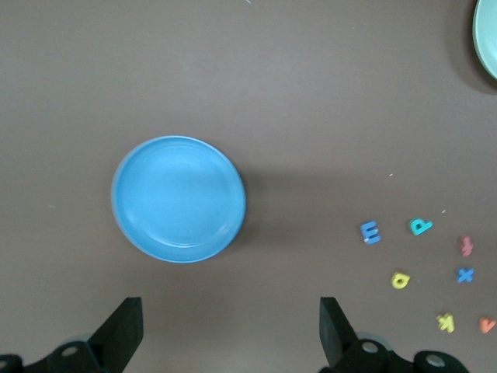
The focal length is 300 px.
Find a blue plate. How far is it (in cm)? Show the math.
Position in the image: (178, 193)
Opposite edges: (111, 199), (245, 199)
Span in pixels = 245 − 111 = 134 px
Actual span ≈ 20.0 cm
Distance from the camera = focal length × actual span ÷ span in pixels = 300 × 20.0 ÷ 134 = 44.8 cm
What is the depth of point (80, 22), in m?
0.420
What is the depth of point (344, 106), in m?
0.448
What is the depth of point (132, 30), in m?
0.423
